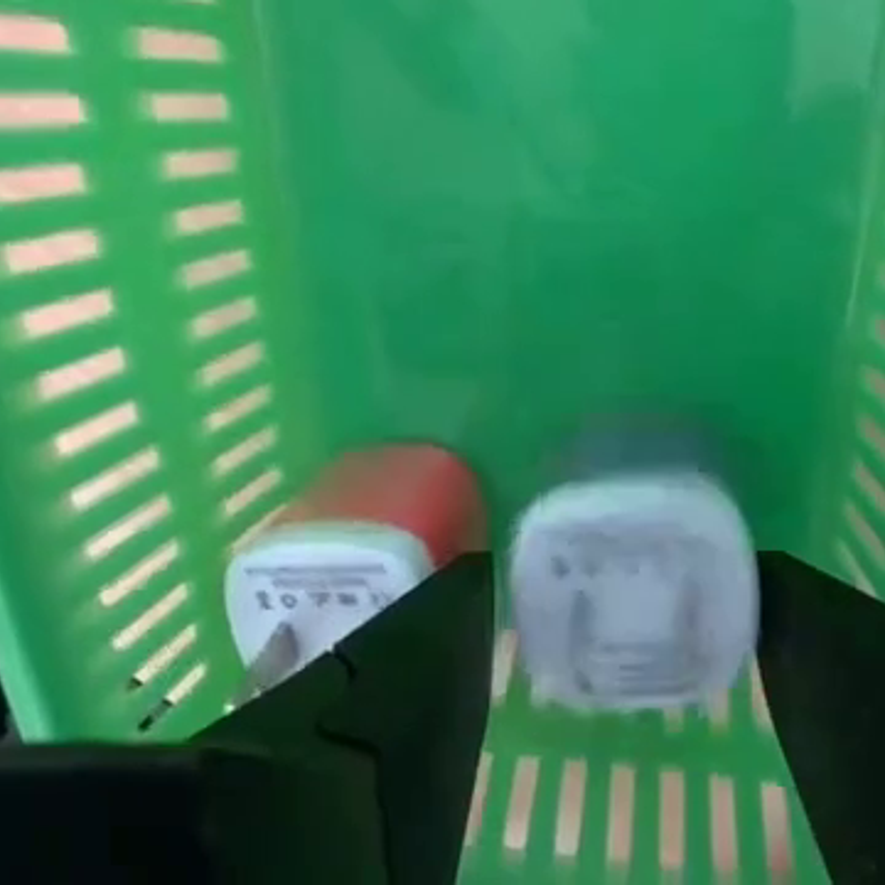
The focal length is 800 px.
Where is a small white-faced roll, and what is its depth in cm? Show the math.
Location: (630, 591)
Opposite edges: (510, 590), (758, 590)
Size in pixels = 758 - 510 = 248 px
Real size ≈ 3.2 cm
Distance from the camera = focal length * real size / size in pixels = 800 * 3.2 / 248 = 10.3 cm
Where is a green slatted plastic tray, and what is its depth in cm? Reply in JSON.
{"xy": [566, 222], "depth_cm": 12.3}
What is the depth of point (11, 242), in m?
0.087
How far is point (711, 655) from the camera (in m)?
0.104
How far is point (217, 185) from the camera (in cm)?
11.7
